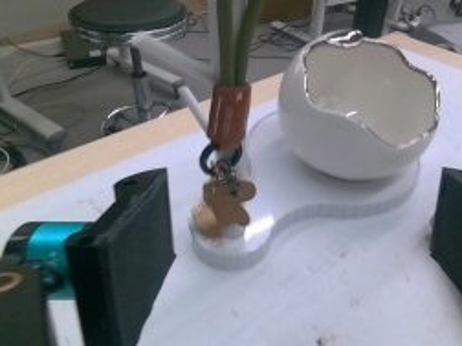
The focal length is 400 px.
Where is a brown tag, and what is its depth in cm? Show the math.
Pixel: (231, 101)
Edge pixels: (223, 150), (232, 87)
Size in pixels = sqrt((232 - 223)^2 + (150 - 87)^2) = 64 px
Actual size: about 3.8 cm
Depth = focal length * actual size / size in pixels = 400 * 3.8 / 64 = 23.8 cm
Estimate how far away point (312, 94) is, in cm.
37.4
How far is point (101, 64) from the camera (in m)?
1.945
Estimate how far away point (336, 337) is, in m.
0.248
